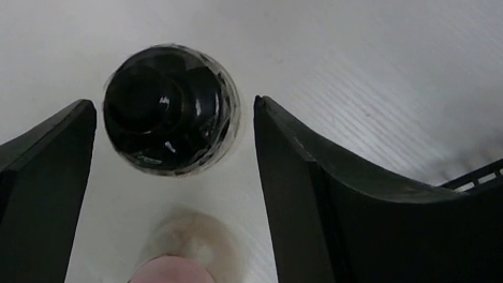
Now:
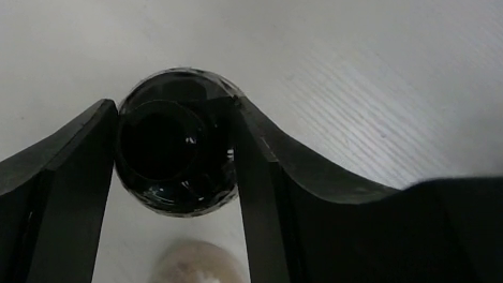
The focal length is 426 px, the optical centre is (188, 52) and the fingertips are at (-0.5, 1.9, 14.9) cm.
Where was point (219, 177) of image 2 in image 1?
[197, 138]
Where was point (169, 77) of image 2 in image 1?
[154, 51]
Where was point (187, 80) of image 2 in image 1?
[169, 54]
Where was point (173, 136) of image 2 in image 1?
[149, 96]
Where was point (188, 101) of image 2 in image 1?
[169, 71]
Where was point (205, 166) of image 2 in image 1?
[185, 128]
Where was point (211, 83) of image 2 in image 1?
[191, 55]
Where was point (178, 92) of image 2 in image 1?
[162, 65]
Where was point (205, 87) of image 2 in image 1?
[184, 59]
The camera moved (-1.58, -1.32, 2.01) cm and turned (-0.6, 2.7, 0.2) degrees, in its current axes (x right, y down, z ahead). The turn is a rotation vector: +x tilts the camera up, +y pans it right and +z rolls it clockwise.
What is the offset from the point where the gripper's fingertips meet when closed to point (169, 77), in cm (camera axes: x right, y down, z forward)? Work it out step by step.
Match in image 1: (154, 51)
Lens distortion: small
With the camera's turn undone = (154, 51) rotated by (0.6, -2.7, -0.2) degrees = (134, 47)
Shift in x = 134 - 169 = -35 px
Pixels from centre = 134 - 188 = -54 px
Depth = (focal length * move right - pixels from centre * move ahead) / shift = (426 * (-1.58) - (-54) * 2.01) / (-35) = (-673.08 - (-108.54)) / (-35) = -564.54 / (-35) = 16.1 cm
Right of the camera = (x - centre x) * depth / focal length = (169 - 188) * 16.1 / 426 = -0.7 cm
Down from the camera = (y - centre y) * depth / focal length = (77 - 52) * 16.1 / 426 = 0.9 cm
Offset = (right, down, depth) - fingertips = (-0.7, 0.9, 16.1) - (-0.5, 1.9, 14.9) = (-0.2, -1.0, 1.2) cm
Is that point where the fingertips would close? no
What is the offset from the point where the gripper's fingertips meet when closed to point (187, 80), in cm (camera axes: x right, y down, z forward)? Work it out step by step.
Match in image 1: (169, 54)
Lens distortion: small
With the camera's turn undone = (169, 54) rotated by (0.6, -2.7, -0.2) degrees = (149, 50)
Shift in x = 149 - 187 = -38 px
Pixels from centre = 149 - 188 = -39 px
Depth = (focal length * move right - pixels from centre * move ahead) / shift = (426 * (-1.58) - (-39) * 2.01) / (-38) = (-673.08 - (-78.39)) / (-38) = -594.69 / (-38) = 15.6 cm
Right of the camera = (x - centre x) * depth / focal length = (187 - 188) * 15.6 / 426 = 0.0 cm
Down from the camera = (y - centre y) * depth / focal length = (80 - 52) * 15.6 / 426 = 1.0 cm
Offset = (right, down, depth) - fingertips = (0.0, 1.0, 15.6) - (-0.5, 1.9, 14.9) = (0.5, -0.9, 0.7) cm
Is that point where the fingertips would close? maybe
